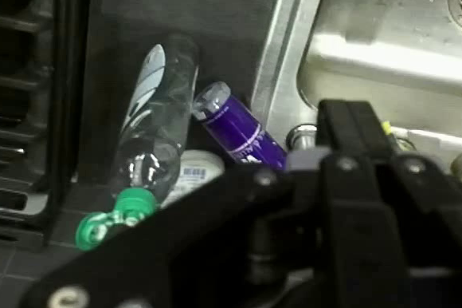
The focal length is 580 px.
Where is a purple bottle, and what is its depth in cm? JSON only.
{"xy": [232, 125], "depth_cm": 59.8}
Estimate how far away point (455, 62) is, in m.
0.750
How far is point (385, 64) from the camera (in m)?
0.737
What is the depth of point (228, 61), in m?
0.612
